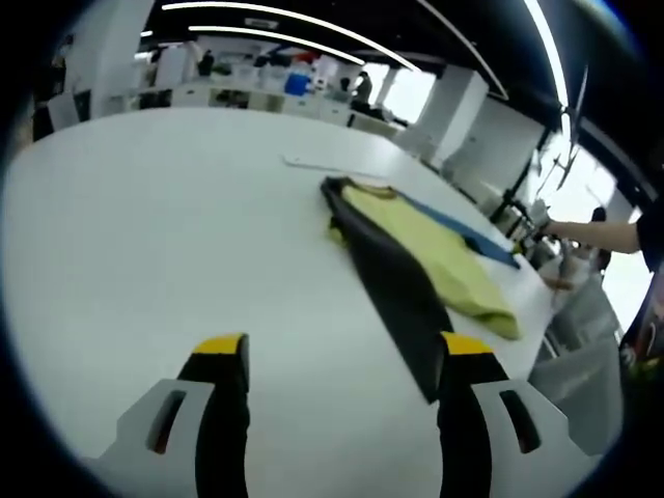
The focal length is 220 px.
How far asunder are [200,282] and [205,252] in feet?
0.133

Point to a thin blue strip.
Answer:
(468, 233)

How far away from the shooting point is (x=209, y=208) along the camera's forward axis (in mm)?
257

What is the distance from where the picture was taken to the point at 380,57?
4.557 meters

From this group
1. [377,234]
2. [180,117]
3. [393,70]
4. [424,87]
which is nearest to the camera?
[377,234]

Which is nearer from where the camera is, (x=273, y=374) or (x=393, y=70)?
(x=273, y=374)

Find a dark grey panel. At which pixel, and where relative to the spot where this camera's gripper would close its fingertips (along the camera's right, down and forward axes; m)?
(399, 296), offset (0.073, 0.011, 0.123)

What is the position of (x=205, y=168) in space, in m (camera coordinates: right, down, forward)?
(-0.241, -0.135, 0.326)

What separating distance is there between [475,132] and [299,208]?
510.4 cm

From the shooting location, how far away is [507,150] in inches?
125.48

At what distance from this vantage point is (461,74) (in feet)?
9.206

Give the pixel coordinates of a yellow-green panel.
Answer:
(441, 254)

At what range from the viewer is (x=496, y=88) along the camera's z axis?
2.836 m

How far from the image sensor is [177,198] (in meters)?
0.246

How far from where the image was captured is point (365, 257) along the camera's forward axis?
10.51 inches

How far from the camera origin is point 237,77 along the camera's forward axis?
149.3cm

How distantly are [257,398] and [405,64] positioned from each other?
21.601 ft

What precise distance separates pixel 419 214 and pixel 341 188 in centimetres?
18.5

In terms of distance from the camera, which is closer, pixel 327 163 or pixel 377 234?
pixel 377 234

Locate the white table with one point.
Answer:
(123,228)

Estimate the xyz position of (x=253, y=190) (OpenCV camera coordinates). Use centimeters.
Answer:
(-13.7, -8.5, 32.3)
